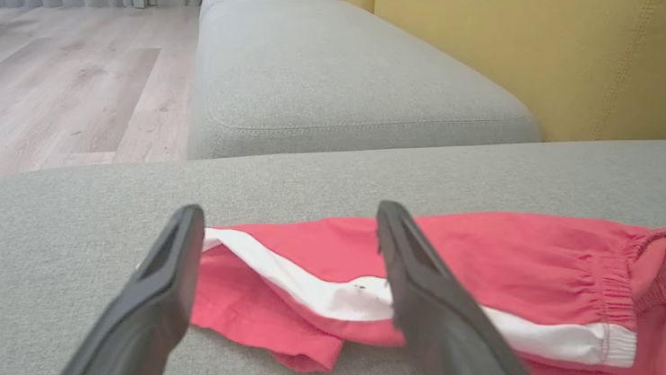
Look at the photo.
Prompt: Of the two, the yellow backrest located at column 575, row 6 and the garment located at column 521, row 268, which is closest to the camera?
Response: garment

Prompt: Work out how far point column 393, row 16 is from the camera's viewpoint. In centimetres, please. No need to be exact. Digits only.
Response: 144

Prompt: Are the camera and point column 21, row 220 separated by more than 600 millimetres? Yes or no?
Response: no

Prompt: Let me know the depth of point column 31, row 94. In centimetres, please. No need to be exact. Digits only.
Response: 157

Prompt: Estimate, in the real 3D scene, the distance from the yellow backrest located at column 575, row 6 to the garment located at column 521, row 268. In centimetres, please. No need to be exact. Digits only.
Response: 63

